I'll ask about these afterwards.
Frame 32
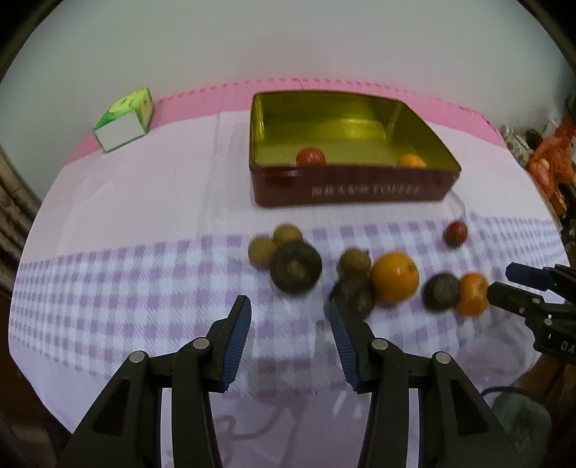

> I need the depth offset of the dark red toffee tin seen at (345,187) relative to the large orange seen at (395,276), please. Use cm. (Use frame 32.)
5.2
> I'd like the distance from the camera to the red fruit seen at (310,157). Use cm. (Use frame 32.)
21.6
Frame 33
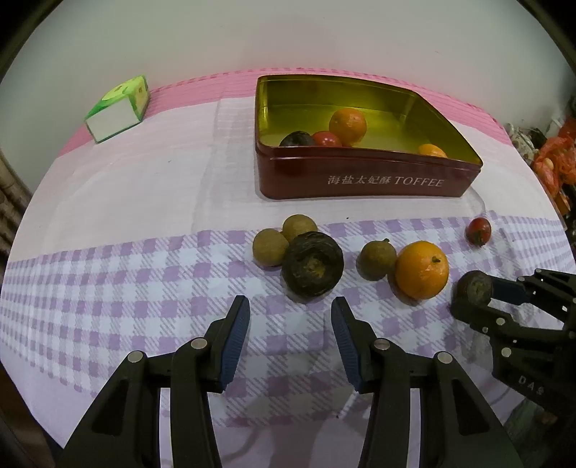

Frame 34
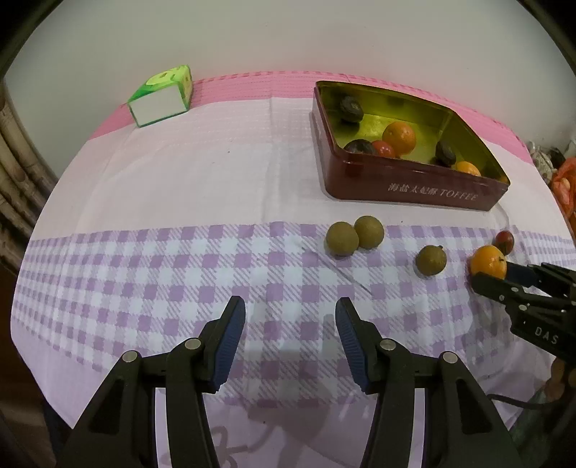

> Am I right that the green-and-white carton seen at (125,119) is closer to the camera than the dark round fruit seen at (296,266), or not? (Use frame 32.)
Nope
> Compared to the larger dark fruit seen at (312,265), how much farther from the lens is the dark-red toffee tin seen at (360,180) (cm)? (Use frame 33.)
4.3
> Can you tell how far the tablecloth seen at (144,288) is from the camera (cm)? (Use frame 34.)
15.1
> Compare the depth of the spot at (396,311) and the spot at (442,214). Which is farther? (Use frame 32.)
spot at (442,214)
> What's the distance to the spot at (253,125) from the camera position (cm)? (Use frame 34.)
25.7
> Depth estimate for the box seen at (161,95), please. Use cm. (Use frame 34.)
24.9
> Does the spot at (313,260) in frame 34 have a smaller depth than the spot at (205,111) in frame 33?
Yep
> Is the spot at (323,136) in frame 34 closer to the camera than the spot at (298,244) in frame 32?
Nope
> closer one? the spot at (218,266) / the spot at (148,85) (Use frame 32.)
spot at (218,266)
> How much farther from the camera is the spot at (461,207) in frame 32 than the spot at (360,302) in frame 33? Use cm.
7.4
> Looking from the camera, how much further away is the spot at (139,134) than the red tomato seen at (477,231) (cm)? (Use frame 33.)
9.1
